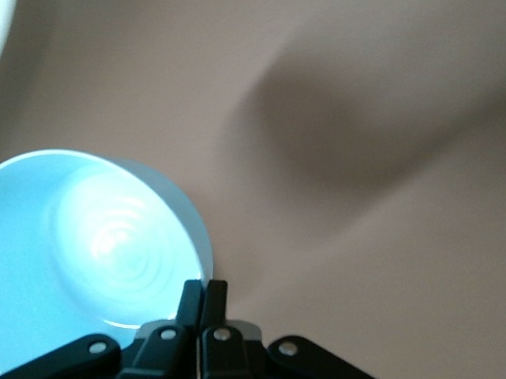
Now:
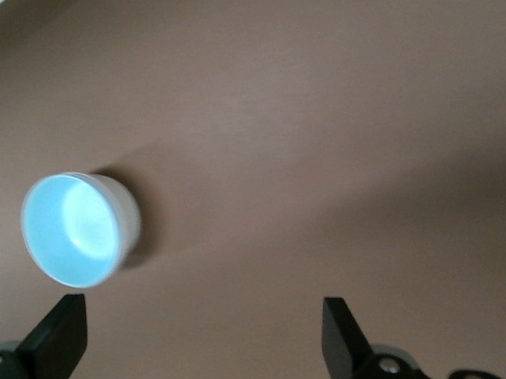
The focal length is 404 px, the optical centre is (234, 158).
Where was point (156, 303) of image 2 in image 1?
hidden
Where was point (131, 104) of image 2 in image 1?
[135, 147]
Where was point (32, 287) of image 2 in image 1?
hidden
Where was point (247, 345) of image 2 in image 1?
out of view
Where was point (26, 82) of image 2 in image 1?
hidden
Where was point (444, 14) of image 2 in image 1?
out of view
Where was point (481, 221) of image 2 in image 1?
out of view
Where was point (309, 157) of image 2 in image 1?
[360, 141]
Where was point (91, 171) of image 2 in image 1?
hidden
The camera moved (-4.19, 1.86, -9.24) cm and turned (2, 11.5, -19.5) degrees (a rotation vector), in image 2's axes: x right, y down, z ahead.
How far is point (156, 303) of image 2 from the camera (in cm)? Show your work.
Match in image 1: hidden, so can't triangulate
Estimated depth ≈ 45.9 cm
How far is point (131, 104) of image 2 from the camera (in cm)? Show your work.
Match in image 1: (135, 147)
Lens distortion: small
With the camera's turn undone = (135, 147) rotated by (-2, -11.5, 19.5) degrees = (53, 112)
Shift in x = 53 - 131 = -78 px
Pixels from centre = 53 - 234 = -181 px
Depth = (focal length * move right - pixels from centre * move ahead) / shift = (404 * (-4.19) - (-181) * (-9.24)) / (-78) = (-1692.76 - 1672.44) / (-78) = -3365.2 / (-78) = 43.1 cm
